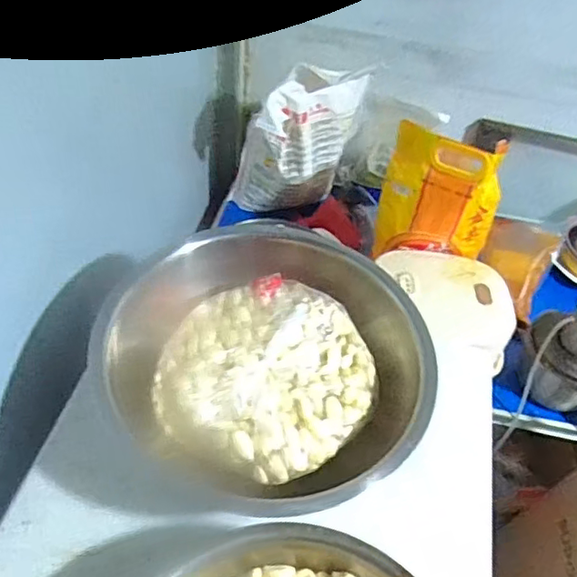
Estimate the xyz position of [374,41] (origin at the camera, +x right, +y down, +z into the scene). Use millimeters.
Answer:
(190, -547, 1311)

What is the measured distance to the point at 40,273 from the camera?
0.78m

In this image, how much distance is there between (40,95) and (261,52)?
28.99 inches

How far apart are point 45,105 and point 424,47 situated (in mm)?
868

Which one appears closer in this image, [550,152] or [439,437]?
[439,437]

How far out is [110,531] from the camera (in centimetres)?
62.5

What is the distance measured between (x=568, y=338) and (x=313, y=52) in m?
0.82

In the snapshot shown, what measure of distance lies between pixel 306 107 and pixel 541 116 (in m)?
0.56

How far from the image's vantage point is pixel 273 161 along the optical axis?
1277 mm

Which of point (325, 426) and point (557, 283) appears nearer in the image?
point (325, 426)

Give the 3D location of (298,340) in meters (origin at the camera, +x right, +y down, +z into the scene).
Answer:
(0.011, 0.062, 0.698)

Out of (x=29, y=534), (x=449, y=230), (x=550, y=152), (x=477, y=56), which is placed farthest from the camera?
(x=550, y=152)

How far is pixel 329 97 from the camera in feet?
3.98

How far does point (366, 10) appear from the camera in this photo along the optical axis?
1.28m

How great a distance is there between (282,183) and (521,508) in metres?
0.84

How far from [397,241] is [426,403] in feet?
1.68

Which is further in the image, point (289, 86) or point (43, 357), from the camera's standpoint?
point (289, 86)

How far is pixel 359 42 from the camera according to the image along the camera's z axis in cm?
131.5

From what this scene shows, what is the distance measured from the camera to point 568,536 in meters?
1.07

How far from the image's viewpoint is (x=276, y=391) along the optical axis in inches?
25.33

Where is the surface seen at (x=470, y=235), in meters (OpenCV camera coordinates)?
(0.335, -0.098, 1.093)

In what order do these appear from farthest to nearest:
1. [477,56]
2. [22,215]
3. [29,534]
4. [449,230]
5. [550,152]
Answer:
[550,152], [477,56], [449,230], [22,215], [29,534]

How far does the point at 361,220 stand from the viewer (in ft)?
4.47
